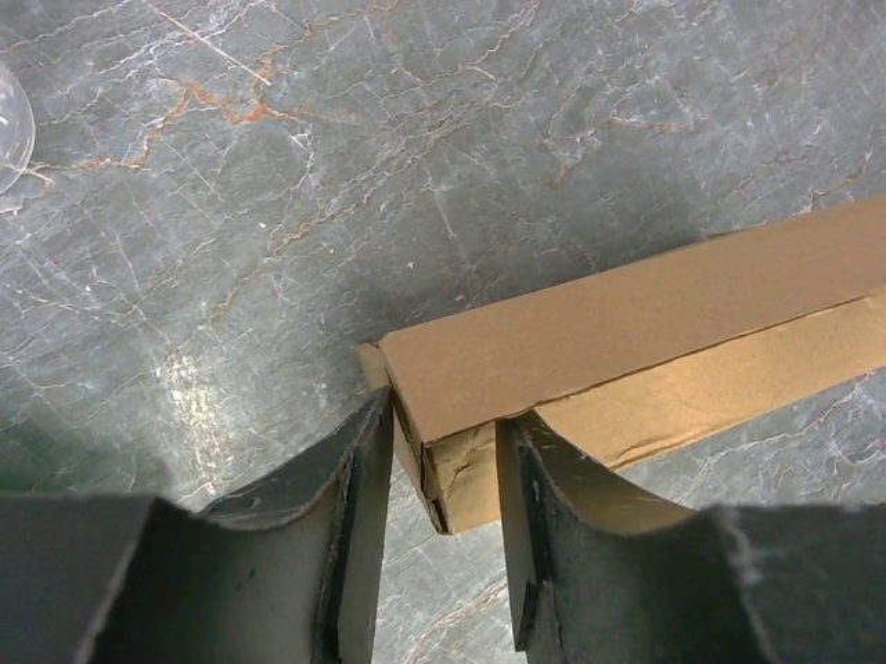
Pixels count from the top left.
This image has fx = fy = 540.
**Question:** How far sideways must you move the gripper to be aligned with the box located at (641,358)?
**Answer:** Best guess: 5.1 centimeters right.

